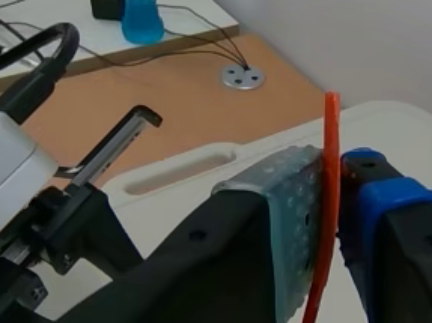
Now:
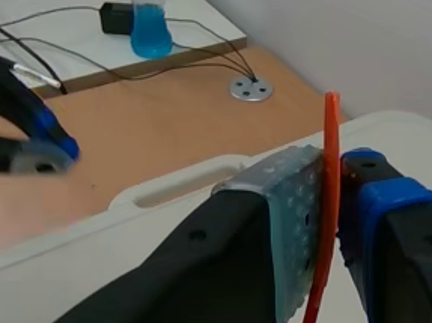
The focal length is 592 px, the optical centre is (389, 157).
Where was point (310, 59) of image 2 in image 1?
[303, 48]
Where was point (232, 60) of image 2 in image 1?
[224, 48]
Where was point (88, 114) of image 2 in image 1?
[77, 100]
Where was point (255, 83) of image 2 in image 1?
[247, 71]
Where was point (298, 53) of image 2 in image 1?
[291, 41]
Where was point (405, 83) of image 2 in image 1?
[398, 73]
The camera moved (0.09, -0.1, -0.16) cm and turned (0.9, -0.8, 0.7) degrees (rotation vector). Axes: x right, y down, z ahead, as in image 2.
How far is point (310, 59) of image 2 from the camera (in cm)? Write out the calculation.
Same point in image 1: (303, 48)
Lens distortion: small
Without the rotation = (303, 48) rotated by (-0.9, 0.8, -0.7) degrees = (310, 59)
Shift in x = 310 - 310 = 0 px, too small to triangulate
Estimated depth: about 103.0 cm
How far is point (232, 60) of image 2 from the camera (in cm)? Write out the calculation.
Same point in image 1: (224, 48)
Lens distortion: small
Without the rotation = (224, 48) rotated by (-0.9, 0.8, -0.7) degrees = (232, 60)
Shift in x = 232 - 232 = 0 px, too small to triangulate
Estimated depth: about 107.3 cm
